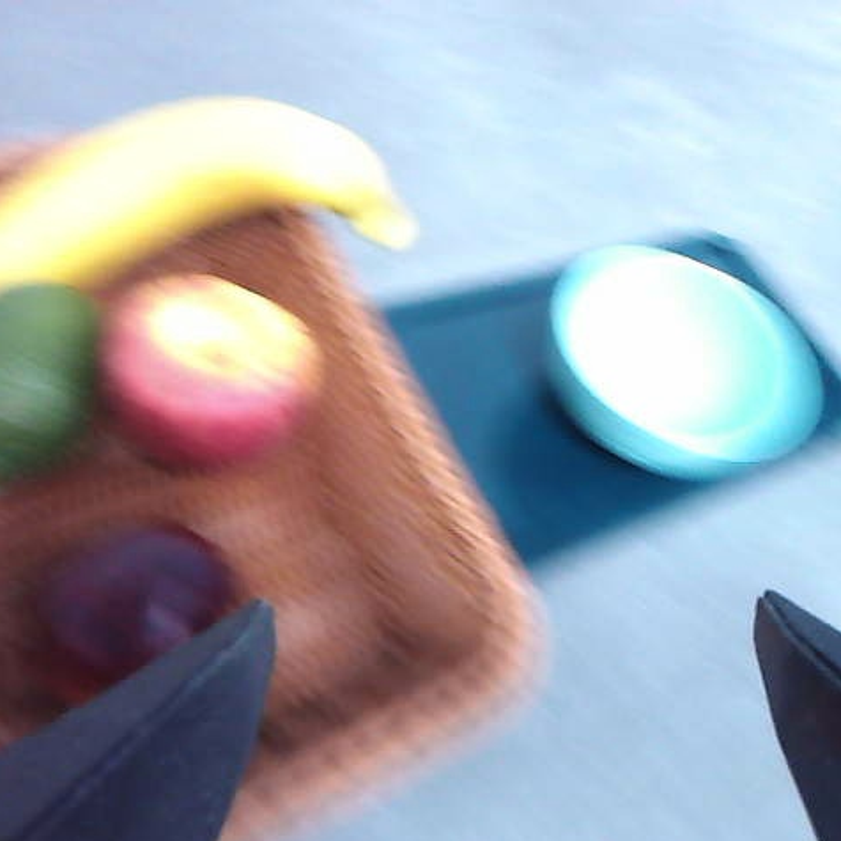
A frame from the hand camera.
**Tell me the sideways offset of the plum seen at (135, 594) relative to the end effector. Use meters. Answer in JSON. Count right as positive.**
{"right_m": -0.115}

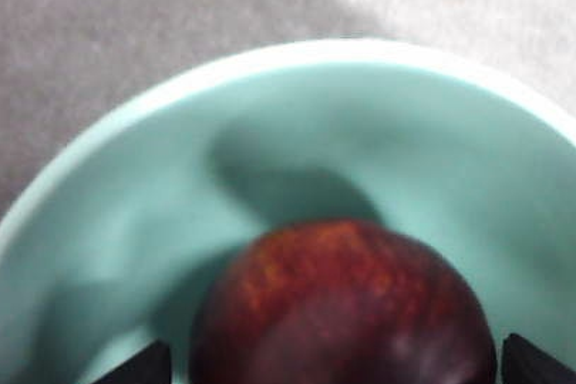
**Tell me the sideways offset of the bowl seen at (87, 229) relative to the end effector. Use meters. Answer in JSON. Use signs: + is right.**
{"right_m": -0.045}

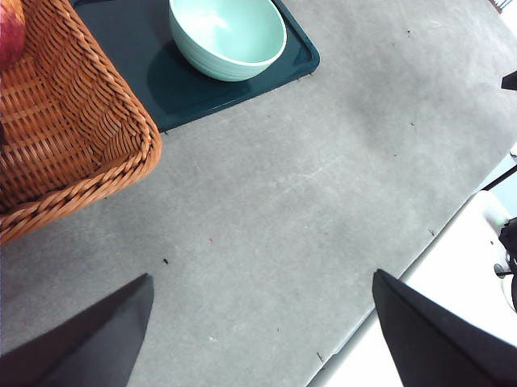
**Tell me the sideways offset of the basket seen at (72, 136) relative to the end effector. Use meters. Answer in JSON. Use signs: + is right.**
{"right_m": -0.157}

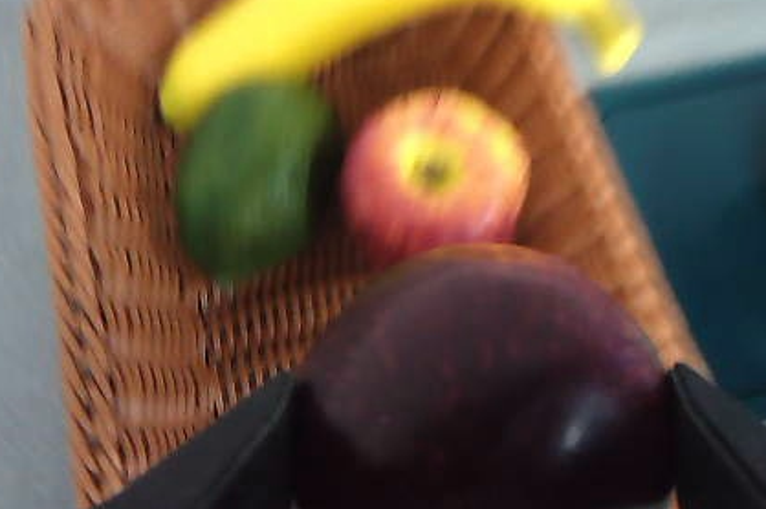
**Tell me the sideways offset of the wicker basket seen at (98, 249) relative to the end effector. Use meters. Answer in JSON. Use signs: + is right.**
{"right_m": -0.136}

